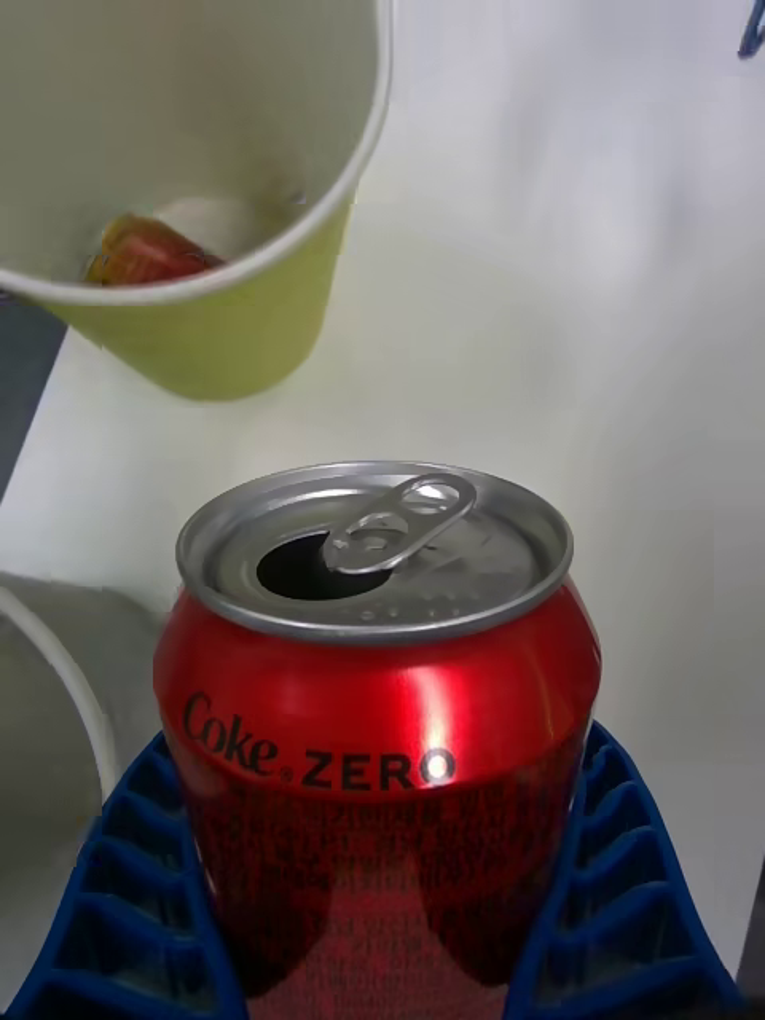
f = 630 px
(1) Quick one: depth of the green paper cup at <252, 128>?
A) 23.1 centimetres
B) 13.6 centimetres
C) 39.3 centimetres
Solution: C
